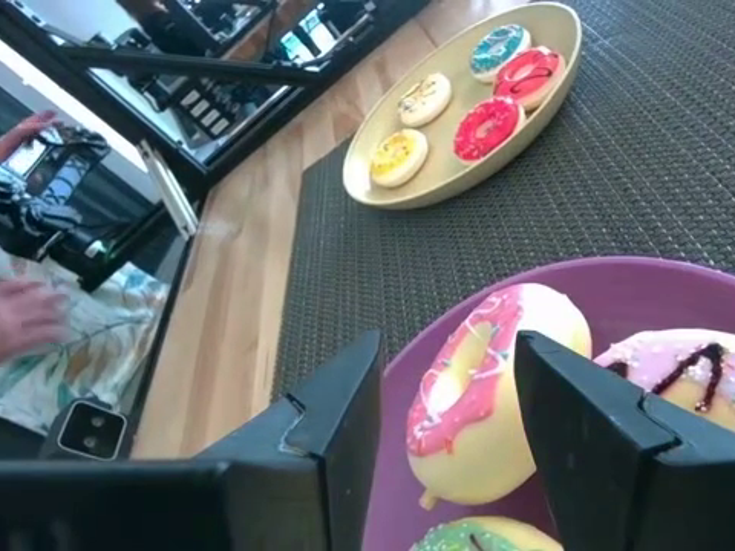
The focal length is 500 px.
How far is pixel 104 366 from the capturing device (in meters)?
2.63

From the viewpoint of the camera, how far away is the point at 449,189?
0.31 metres

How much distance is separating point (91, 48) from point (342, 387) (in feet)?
2.26

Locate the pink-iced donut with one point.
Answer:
(476, 389)

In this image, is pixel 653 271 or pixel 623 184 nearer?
pixel 653 271

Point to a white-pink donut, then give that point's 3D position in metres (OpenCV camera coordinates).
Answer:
(720, 389), at (0.095, 0.031, 0.126)

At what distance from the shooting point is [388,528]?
0.20 metres

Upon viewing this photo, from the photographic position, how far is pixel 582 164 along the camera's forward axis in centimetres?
26.4

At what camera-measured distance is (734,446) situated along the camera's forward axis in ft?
0.19

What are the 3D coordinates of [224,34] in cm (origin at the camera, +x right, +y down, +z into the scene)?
(-49.5, -84.0, 178.4)

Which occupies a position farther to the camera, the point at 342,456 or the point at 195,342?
the point at 195,342

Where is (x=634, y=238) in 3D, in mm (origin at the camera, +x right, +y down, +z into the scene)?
(119, -17, 214)

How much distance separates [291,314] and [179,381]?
128mm

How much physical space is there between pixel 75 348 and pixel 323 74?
2.41 metres

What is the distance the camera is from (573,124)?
0.949ft

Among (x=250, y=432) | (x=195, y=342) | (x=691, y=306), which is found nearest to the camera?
(x=250, y=432)

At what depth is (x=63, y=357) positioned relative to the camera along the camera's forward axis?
98.25 inches

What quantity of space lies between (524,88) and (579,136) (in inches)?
2.10

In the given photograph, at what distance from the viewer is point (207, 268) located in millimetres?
549
